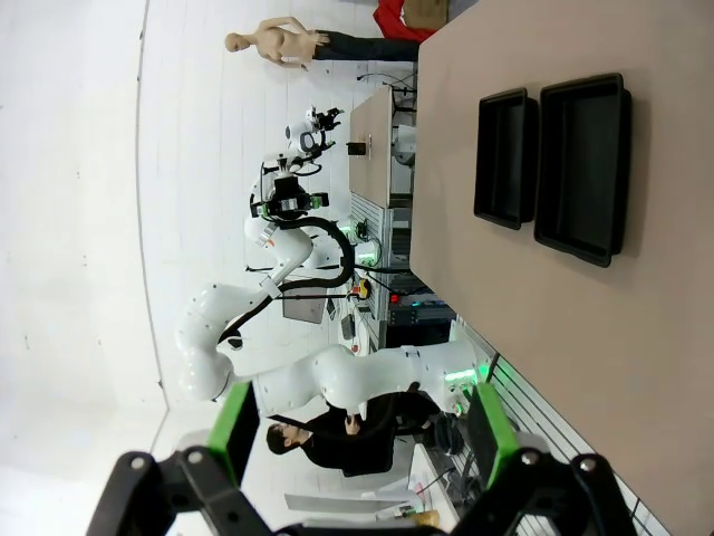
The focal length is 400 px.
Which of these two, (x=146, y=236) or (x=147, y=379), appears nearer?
(x=146, y=236)

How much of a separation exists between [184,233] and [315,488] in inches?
97.09

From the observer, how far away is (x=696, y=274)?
9.81 inches

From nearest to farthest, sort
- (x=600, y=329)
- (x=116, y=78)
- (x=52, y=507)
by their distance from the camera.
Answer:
(x=600, y=329) < (x=52, y=507) < (x=116, y=78)

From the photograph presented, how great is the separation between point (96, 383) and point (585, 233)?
4.434 metres

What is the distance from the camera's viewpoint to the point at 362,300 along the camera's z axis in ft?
7.662

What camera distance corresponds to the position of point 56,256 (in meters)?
3.077

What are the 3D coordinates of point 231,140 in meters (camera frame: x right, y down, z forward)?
(-1.093, -1.194, 3.202)

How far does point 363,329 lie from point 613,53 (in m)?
1.975

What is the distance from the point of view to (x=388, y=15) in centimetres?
260.5

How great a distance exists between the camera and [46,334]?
10.549 ft

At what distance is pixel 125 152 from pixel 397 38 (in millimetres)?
2515

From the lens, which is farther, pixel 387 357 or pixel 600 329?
pixel 387 357

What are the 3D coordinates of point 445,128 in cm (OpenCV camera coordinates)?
(18.4, -31.0, 77.9)

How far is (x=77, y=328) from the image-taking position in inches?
129.35

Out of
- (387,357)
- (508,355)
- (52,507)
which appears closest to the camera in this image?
(508,355)

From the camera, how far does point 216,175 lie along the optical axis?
3.257 meters

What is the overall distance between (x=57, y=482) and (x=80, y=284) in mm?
1880

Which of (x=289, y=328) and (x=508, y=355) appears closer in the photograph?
(x=508, y=355)

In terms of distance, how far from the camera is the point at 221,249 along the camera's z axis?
11.262 ft

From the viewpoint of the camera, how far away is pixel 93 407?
3458 mm

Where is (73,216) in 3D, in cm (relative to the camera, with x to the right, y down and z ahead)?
(-266.2, -57.9, 303.5)

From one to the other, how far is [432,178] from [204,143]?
2898 mm
